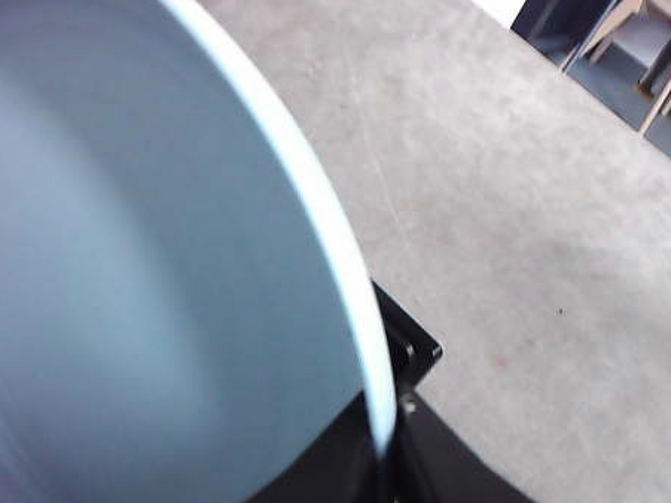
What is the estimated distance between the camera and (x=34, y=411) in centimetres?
18.9

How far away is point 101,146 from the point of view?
0.156m

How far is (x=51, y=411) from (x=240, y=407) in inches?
2.46

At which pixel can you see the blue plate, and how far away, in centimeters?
[124, 284], 16.5 centimeters

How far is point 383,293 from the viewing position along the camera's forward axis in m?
0.331

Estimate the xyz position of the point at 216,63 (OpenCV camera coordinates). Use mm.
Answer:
(-19, -30, 111)

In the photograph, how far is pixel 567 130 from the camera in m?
0.720

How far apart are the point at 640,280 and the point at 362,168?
26.3 cm

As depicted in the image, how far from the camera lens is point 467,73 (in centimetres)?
72.4

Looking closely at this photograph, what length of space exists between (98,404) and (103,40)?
3.52 inches

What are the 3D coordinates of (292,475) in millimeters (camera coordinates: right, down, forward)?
(-6, 31, 94)

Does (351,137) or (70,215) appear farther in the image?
(351,137)

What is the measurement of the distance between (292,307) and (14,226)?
3.24 inches

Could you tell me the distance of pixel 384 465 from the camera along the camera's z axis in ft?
0.374

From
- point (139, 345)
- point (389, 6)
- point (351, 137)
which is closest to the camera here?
point (139, 345)

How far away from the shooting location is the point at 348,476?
93 millimetres

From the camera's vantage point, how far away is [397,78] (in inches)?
25.89

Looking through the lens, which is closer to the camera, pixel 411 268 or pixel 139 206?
pixel 139 206
